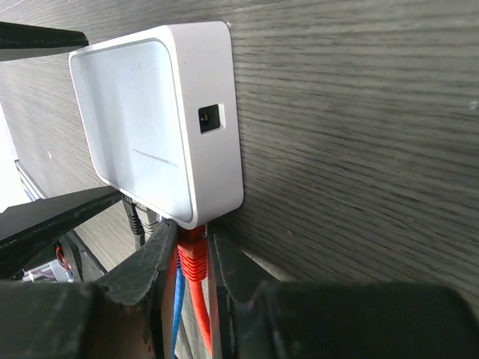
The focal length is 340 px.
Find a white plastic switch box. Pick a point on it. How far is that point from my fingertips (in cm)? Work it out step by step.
Where the fingertips would meet: pixel (192, 226), depth ~ 14.9 cm
White plastic switch box: pixel (153, 77), depth ~ 10.9 cm
Forward = object depth - fingertip depth = 10.9 - 14.9 = -4.0 cm
Right of the fingertips ~ -1.2 cm
Down from the fingertips ~ -5.3 cm
Total distance = sqrt(forward**2 + right**2 + down**2) = sqrt((-4.0)**2 + (-1.2)**2 + (-5.3)**2) = 6.7 cm
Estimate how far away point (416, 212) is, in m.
0.078
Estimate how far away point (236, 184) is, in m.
0.123
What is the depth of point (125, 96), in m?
0.129
